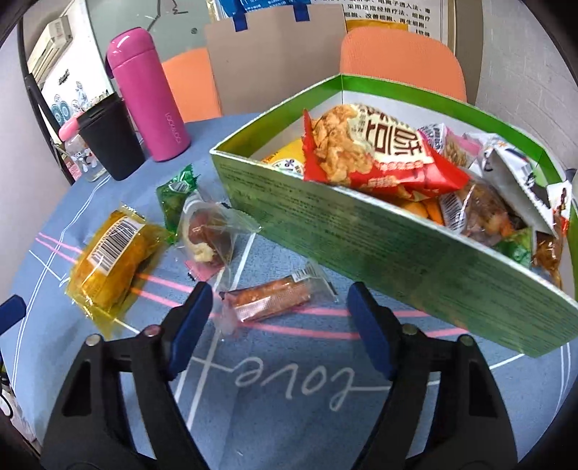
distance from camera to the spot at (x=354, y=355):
102 millimeters.
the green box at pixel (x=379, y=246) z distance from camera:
92 millimeters.
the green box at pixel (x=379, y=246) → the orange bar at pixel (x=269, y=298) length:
61 millimeters.
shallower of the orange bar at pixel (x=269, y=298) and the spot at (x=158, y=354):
The spot at (x=158, y=354).
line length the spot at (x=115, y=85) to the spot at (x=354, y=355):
1621 millimeters.
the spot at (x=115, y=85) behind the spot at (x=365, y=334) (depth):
793 millimeters.
